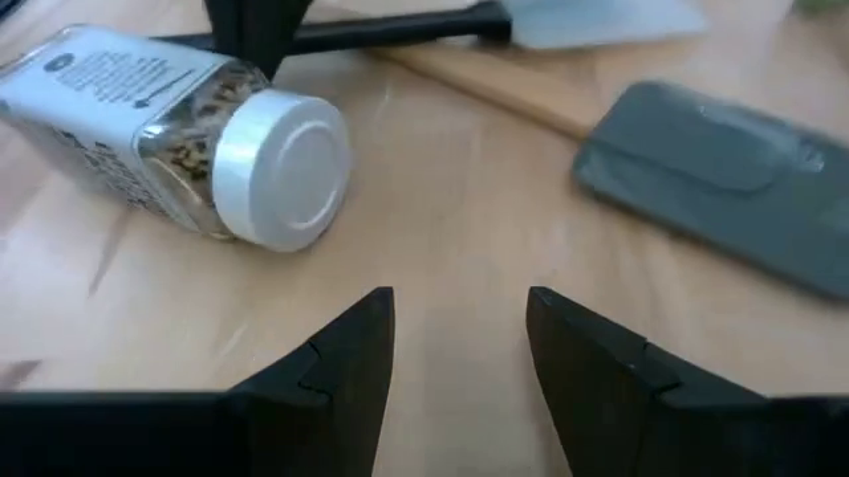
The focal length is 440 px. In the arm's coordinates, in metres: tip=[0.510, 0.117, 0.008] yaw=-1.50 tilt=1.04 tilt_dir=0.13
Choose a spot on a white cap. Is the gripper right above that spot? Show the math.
White cap: pixel (285, 167)
Where the gripper would land: (466, 331)
Offset right in the image ≈ -0.046 m
Offset up in the image ≈ 0.034 m
Image right, in the arm's axes = (cos(yaw), sin(yaw)) = (cos(-1.50), sin(-1.50)) = (0.071, -0.997)
Image up, in the arm's axes = (-sin(yaw), cos(yaw)) = (0.997, 0.071)
Move = offset right × image right + offset up × image up = -0.046 × (0.071, -0.997) + 0.034 × (0.997, 0.071) = (0.031, 0.048) m
Goal = tip + move = (0.510, 0.117) + (0.031, 0.048) = (0.541, 0.165) m
Length of the move = √(0.031² + 0.048²) = 0.057 m
Lined up (within 0.02 m)? 0.057 ≥ 0.02, so no
